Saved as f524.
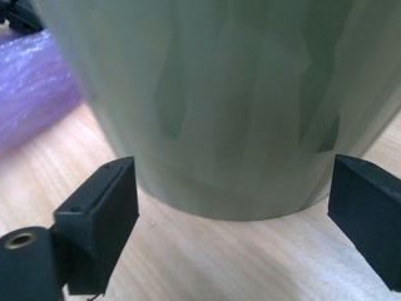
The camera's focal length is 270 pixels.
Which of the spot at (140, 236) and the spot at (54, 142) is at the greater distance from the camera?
The spot at (54, 142).

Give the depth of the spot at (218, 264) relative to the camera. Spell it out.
Twelve centimetres.

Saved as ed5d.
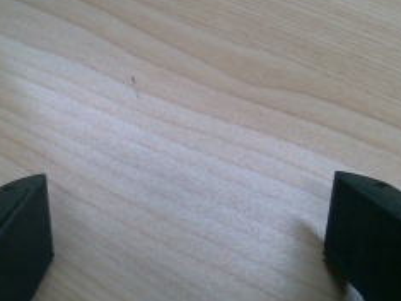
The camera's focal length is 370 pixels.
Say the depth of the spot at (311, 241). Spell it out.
Eleven centimetres.

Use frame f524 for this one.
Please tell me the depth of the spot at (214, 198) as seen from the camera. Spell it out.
Twelve centimetres.

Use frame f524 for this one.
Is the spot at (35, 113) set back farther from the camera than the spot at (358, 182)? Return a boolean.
True

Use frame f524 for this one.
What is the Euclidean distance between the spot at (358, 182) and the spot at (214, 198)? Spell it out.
Six centimetres.

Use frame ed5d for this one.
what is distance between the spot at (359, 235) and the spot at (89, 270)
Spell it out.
Seven centimetres.

